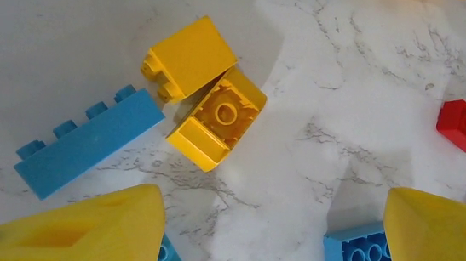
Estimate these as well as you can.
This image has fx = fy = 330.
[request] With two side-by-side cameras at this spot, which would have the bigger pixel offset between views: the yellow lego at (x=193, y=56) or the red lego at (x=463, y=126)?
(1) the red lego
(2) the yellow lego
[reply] (2) the yellow lego
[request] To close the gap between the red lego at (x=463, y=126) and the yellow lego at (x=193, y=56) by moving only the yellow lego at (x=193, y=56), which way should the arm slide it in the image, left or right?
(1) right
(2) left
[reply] (1) right
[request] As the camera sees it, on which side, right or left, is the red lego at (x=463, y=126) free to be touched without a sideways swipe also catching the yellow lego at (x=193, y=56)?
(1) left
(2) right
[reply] (2) right
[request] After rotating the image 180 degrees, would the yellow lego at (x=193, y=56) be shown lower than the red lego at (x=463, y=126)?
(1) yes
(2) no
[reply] (1) yes
